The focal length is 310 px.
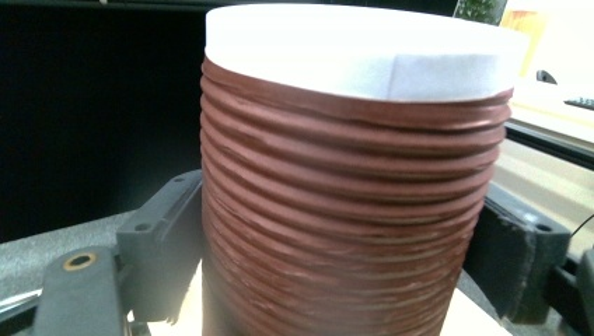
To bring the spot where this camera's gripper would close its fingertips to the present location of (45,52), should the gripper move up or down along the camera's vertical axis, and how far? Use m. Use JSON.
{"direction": "up", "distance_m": 0.367}

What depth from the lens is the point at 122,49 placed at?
1.036 meters

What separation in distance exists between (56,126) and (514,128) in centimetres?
153.1

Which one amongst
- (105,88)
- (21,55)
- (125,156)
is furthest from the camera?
(125,156)

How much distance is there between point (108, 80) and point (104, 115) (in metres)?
0.135

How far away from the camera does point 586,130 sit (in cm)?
108.2

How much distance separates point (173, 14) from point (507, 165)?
1.469m

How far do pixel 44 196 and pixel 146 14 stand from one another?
813 mm

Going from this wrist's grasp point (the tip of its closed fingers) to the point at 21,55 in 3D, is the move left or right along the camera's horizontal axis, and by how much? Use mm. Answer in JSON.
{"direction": "left", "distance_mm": 845}

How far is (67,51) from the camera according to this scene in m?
0.968

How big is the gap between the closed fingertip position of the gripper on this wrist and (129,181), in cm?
138.9

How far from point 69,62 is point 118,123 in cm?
25.4

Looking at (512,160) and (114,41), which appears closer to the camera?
(114,41)

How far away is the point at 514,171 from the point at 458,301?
1069mm

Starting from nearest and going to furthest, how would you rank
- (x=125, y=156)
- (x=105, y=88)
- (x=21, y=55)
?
(x=21, y=55), (x=105, y=88), (x=125, y=156)

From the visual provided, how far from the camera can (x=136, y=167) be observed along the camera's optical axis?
1.280 metres

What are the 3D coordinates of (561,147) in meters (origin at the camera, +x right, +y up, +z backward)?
(0.730, 0.055, -0.834)

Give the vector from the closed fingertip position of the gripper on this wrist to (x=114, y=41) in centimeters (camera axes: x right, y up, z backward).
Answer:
(-61.9, 43.0, -90.0)

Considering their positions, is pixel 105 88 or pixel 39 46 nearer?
pixel 39 46

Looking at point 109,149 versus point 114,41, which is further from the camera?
point 109,149

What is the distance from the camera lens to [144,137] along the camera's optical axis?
4.041 ft

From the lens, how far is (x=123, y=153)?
48.27 inches

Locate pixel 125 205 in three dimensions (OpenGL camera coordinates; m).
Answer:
(-0.762, -0.167, -1.350)

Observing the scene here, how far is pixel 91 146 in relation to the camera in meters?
1.157

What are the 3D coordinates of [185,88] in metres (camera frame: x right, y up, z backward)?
(-0.437, 0.310, -1.198)

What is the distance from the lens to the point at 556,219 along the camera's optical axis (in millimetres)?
1190

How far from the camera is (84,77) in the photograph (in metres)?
1.027
